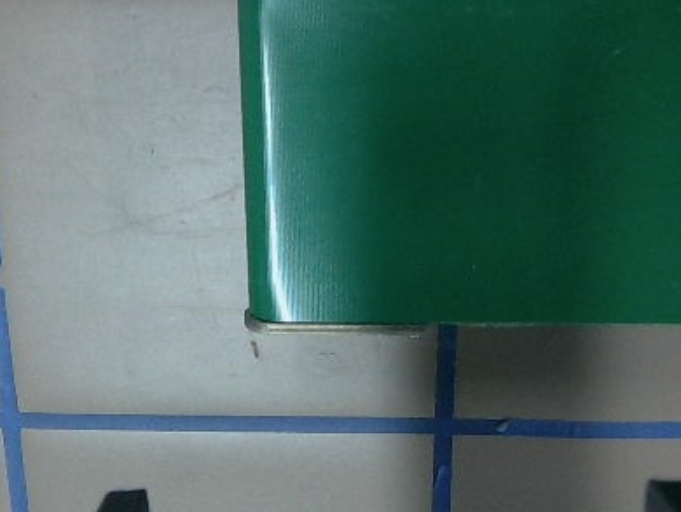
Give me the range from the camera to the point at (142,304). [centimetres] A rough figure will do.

43

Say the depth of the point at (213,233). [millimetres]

419

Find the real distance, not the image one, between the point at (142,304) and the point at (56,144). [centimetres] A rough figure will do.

9

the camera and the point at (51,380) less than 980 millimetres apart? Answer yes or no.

yes

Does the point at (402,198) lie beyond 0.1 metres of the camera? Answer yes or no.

yes

